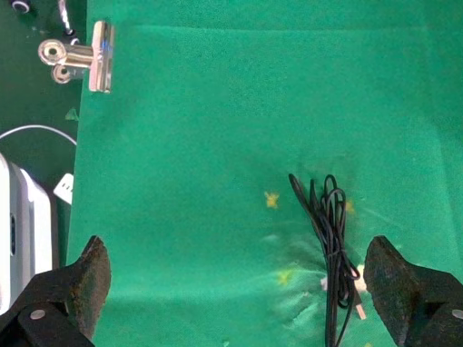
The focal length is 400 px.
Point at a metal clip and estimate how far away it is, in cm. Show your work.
Position in the image: (72, 59)
Endpoints: (38, 51), (112, 57)
Size in pixels = √((112 - 38)² + (57 - 51)²) = 74 px
Real size ≈ 6.3 cm
Depth = focal length · real size / size in pixels = 400 · 6.3 / 74 = 34.1 cm
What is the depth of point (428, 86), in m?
0.380
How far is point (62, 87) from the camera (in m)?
0.372
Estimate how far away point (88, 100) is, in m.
0.368
